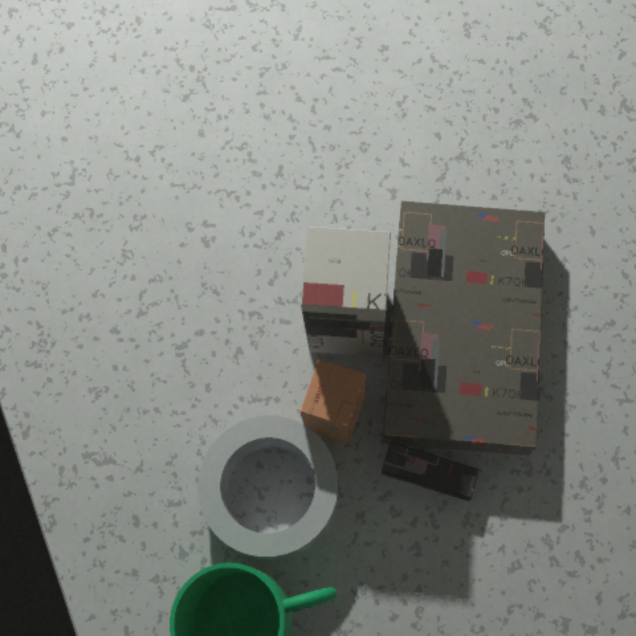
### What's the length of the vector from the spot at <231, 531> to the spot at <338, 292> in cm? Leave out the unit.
21.1

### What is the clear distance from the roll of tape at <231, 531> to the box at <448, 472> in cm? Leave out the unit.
3.6

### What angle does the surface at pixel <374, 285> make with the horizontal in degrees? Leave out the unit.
0

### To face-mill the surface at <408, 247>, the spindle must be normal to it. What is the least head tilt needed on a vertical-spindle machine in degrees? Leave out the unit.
0

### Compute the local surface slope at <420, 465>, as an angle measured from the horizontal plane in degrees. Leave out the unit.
0

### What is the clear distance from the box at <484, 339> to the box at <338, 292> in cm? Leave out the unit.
0.6

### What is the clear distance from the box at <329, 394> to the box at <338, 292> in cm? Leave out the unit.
2.6

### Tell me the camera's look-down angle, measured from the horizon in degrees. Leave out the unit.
74

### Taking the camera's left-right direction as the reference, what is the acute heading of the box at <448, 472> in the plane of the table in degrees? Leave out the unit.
18

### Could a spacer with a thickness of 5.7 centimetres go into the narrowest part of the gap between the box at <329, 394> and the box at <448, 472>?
no

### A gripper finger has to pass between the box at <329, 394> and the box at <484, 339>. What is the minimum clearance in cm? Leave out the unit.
1.8

